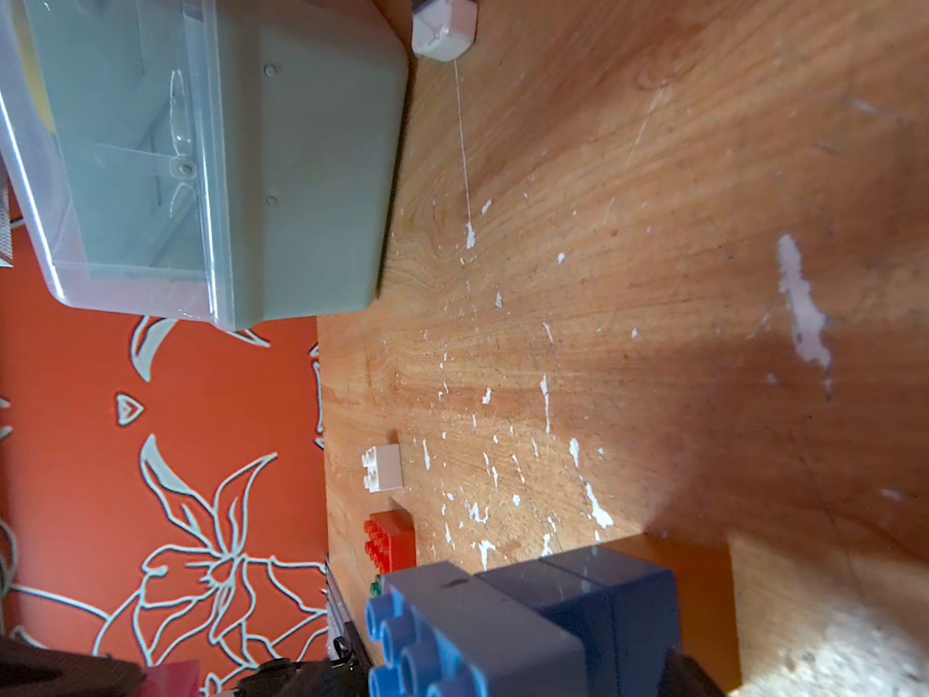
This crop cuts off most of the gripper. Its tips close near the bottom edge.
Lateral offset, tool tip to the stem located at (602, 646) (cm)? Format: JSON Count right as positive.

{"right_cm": 2.2}

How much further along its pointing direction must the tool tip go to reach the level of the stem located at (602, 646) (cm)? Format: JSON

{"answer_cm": 1.0}

